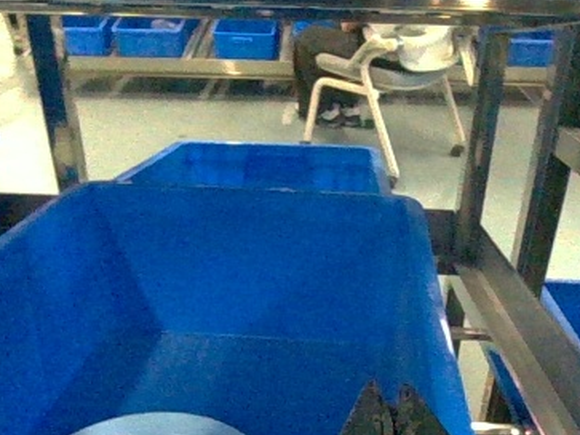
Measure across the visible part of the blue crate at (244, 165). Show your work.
True span ≈ 33.4 cm
Edge pixels: (148, 161), (384, 171)
Span in pixels = √((384 - 148)² + (171 - 161)²) = 236 px
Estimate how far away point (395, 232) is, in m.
0.623
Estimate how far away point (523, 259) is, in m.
1.022
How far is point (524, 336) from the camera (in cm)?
75.9
